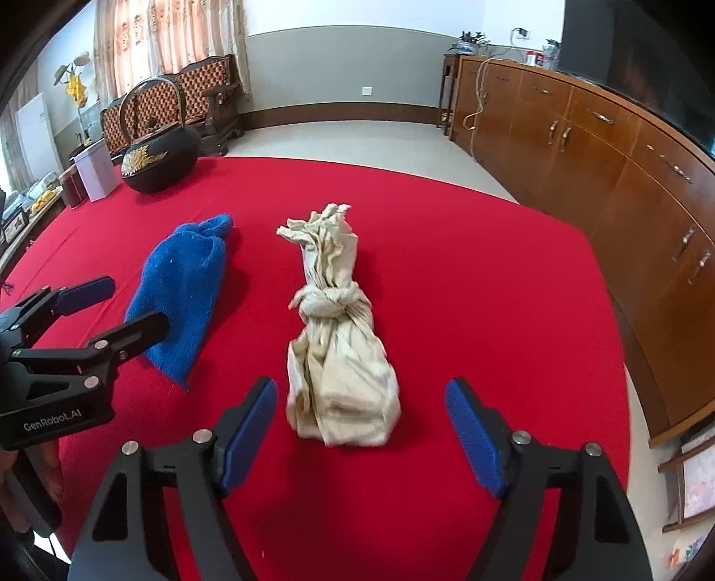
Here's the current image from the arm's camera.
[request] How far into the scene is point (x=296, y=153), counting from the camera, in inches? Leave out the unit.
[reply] 61.2
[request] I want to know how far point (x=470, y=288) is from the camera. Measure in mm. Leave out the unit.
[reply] 187
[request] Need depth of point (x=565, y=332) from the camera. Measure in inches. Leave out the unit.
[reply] 6.4
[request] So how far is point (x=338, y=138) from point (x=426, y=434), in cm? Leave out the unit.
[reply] 209.4
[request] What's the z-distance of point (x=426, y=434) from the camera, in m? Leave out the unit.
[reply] 0.123
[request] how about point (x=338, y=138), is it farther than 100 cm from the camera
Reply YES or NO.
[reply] YES
